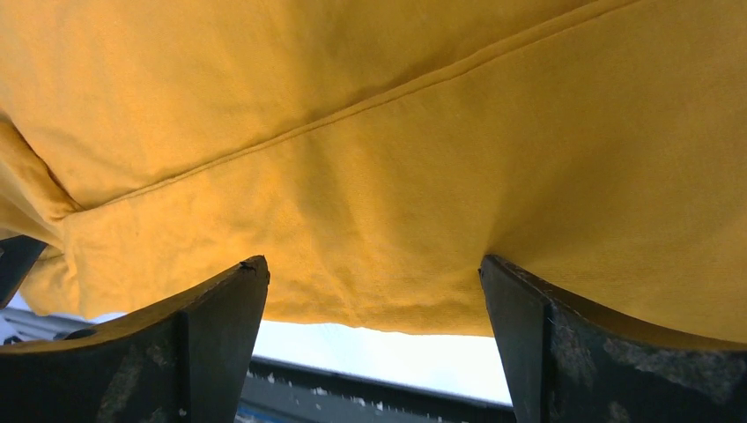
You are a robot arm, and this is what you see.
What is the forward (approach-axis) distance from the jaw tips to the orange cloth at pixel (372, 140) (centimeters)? 3.3 centimeters.
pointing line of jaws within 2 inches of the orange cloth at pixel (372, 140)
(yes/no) Yes.
